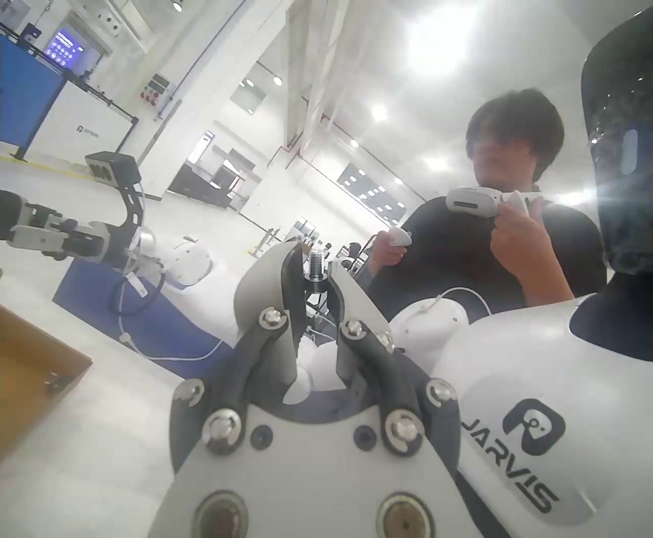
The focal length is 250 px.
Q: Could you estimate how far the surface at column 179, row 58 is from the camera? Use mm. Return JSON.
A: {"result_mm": 3432}
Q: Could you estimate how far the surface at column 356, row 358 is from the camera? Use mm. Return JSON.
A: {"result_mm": 83}
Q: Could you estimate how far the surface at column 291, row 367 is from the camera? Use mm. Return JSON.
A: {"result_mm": 97}
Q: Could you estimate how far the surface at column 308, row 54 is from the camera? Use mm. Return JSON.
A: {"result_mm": 5638}
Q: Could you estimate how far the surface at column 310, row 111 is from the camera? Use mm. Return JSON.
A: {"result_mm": 6490}
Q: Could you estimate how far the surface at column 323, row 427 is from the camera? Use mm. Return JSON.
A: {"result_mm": 61}
